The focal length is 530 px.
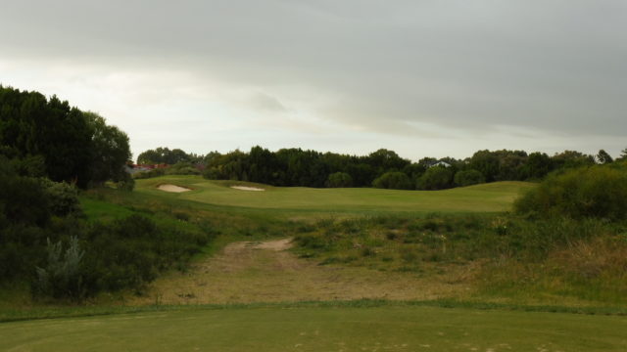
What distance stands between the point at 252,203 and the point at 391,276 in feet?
98.1

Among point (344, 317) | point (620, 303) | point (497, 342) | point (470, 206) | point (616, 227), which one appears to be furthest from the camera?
point (470, 206)

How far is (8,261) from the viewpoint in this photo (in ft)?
46.9

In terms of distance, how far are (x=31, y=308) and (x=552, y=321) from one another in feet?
35.4

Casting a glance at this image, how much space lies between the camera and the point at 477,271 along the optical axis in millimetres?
16031

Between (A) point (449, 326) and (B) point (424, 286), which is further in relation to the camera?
(B) point (424, 286)

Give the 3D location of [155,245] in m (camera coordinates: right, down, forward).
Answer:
(-6.15, 2.72, 20.50)

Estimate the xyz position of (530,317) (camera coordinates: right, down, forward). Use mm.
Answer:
(3336, 2177, 8109)

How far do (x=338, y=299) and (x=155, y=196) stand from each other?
35.2m

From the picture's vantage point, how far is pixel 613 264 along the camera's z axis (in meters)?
13.9

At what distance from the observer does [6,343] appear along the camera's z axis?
6656mm

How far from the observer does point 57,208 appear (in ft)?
72.8

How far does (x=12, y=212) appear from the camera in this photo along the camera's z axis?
1811 centimetres

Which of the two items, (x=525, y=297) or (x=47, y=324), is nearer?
(x=47, y=324)

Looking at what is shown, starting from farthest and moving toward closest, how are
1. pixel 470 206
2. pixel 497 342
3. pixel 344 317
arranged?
pixel 470 206 → pixel 344 317 → pixel 497 342

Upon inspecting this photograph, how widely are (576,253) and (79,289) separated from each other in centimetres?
1374

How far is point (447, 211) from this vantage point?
3712 centimetres

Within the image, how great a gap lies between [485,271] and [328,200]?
32375 millimetres

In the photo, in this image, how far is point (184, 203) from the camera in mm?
40094

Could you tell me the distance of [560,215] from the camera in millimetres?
26453

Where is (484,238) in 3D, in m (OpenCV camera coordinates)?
(7.19, 2.62, 22.17)

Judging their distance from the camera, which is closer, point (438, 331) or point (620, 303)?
point (438, 331)

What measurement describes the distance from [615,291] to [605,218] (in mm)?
14227
